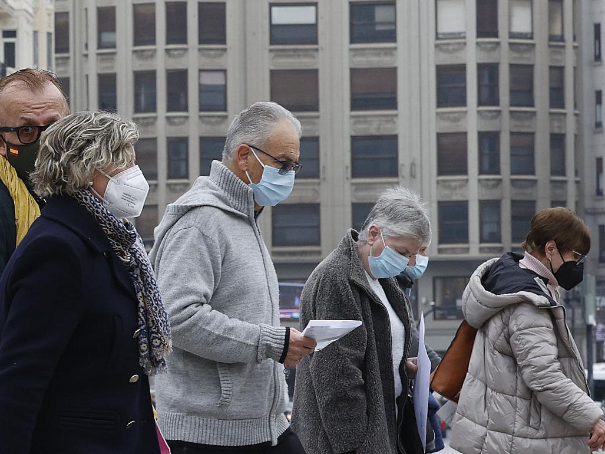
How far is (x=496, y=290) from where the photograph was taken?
1037cm

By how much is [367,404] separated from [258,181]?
1.39m

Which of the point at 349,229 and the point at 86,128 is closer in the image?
the point at 86,128

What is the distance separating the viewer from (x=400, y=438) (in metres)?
9.88

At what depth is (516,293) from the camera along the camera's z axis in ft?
33.0

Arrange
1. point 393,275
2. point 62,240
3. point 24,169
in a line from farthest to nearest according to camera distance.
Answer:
point 393,275 → point 24,169 → point 62,240

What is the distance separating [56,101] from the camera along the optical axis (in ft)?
24.5

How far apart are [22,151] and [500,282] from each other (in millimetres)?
3655

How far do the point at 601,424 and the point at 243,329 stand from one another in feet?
9.96

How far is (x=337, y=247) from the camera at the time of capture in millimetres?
10130

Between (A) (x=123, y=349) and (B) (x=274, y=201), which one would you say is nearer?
(A) (x=123, y=349)

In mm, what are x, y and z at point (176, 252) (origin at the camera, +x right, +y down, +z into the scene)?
(-450, 91, 7906)

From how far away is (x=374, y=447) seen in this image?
9.29 metres

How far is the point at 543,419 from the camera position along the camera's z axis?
1008 cm

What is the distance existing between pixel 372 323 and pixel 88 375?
12.5 feet

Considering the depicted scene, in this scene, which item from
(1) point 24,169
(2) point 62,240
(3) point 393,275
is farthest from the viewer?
(3) point 393,275

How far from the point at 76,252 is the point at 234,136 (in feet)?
9.22

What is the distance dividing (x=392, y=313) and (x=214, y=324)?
253 cm

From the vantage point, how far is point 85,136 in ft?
20.0

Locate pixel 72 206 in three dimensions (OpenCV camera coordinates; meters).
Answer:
(-0.64, -0.06, 6.13)

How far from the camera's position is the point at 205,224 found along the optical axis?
8.07m

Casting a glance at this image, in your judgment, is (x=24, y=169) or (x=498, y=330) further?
(x=498, y=330)

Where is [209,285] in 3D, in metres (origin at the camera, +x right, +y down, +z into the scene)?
(-0.33, 0.21, 7.84)
